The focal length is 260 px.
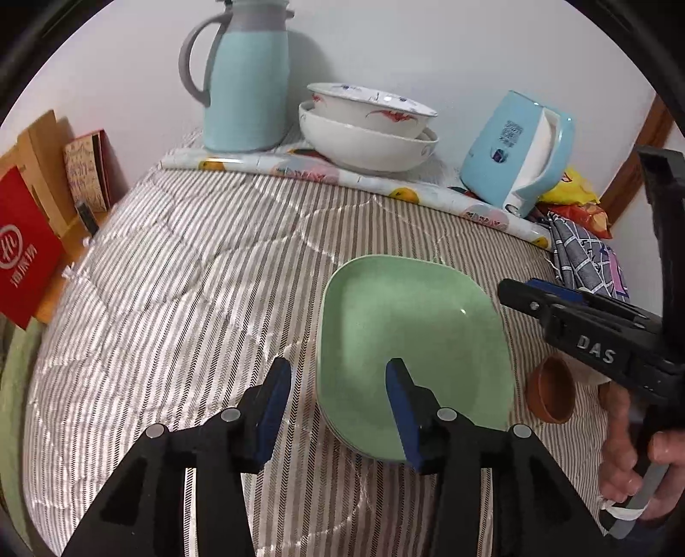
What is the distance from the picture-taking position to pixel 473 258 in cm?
28.0

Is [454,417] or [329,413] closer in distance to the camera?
[454,417]

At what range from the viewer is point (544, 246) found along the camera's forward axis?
323 mm

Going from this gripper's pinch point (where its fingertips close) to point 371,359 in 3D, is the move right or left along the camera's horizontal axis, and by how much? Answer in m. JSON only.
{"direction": "right", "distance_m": 0.023}

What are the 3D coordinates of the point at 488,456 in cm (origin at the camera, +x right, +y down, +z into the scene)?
(4.7, 5.0, 6.2)

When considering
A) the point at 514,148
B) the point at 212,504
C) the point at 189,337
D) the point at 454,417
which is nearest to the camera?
the point at 212,504

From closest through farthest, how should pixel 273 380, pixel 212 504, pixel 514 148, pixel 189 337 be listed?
pixel 212 504
pixel 273 380
pixel 189 337
pixel 514 148

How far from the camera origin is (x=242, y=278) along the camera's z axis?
213 mm

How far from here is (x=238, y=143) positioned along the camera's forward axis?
0.295 m

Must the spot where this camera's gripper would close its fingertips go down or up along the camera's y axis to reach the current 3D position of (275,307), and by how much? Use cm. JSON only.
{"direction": "up", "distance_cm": 2.7}

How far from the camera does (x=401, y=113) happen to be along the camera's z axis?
229mm

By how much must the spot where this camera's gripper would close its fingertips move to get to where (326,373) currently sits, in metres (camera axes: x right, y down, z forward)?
(-0.007, 0.010, 0.019)

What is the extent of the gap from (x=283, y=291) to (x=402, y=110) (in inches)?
8.96

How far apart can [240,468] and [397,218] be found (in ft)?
0.933

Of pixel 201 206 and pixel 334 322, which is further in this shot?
pixel 201 206

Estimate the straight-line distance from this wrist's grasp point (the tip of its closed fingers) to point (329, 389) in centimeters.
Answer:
2.3

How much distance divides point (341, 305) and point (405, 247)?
0.117 meters

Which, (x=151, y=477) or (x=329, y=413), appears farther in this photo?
(x=329, y=413)

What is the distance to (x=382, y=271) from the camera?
19.6 centimetres

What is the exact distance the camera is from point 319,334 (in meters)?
0.150

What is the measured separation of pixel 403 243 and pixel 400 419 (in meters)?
0.209

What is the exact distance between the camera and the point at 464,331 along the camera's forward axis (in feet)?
0.650

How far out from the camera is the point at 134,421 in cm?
13.1

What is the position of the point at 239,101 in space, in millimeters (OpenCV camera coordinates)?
(-125, -248, 247)

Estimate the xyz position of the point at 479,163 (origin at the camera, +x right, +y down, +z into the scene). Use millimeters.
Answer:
(218, -207, 326)

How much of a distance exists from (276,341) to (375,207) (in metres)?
0.192

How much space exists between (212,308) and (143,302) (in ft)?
0.225
